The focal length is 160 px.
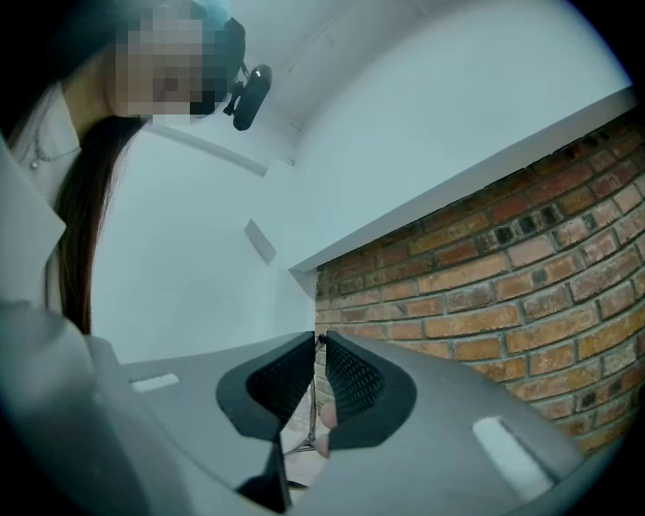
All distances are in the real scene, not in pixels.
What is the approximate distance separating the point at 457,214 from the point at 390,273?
0.908ft

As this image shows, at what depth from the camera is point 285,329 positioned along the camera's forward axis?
0.652m

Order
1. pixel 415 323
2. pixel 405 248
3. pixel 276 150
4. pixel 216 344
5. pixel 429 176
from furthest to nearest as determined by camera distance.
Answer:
1. pixel 276 150
2. pixel 216 344
3. pixel 405 248
4. pixel 415 323
5. pixel 429 176

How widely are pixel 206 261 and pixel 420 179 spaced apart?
0.845 metres

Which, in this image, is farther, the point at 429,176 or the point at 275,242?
the point at 275,242

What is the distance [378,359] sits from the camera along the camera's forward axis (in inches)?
2.67

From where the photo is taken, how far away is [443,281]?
1.145 ft

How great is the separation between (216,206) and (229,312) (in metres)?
0.543

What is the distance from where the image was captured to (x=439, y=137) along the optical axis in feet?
0.880

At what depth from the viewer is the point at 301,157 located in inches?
41.24

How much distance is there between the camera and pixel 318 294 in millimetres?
771

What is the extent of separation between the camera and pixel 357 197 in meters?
0.468

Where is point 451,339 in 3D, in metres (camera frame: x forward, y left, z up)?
(0.288, -0.314, -0.200)

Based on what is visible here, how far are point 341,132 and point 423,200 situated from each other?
642 mm

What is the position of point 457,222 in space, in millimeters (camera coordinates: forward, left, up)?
(347, -379, 99)

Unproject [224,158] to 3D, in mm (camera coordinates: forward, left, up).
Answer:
(816, 645, 649)

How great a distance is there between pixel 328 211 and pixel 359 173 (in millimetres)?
177

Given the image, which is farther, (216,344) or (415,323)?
(216,344)

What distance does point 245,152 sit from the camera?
885mm

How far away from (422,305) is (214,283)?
31.27 inches

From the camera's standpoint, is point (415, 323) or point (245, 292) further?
point (245, 292)

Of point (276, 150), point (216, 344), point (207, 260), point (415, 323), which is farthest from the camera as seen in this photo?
point (276, 150)

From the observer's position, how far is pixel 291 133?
1270 millimetres
